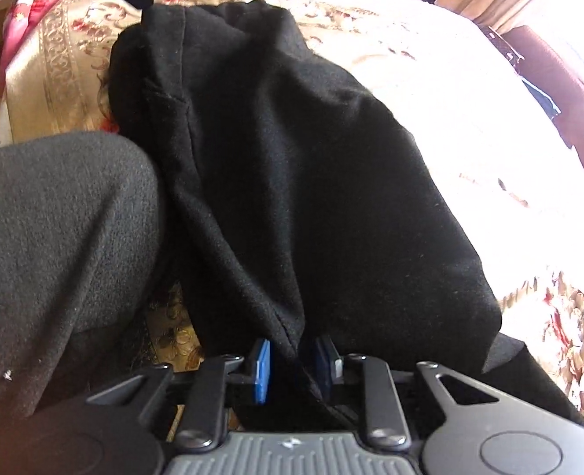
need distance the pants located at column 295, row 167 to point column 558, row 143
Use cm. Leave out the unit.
104.8
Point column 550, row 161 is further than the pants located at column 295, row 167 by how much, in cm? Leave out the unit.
40.9
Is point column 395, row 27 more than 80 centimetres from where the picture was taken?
no
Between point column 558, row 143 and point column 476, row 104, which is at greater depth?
point column 558, row 143
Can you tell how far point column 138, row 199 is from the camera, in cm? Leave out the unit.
13.9
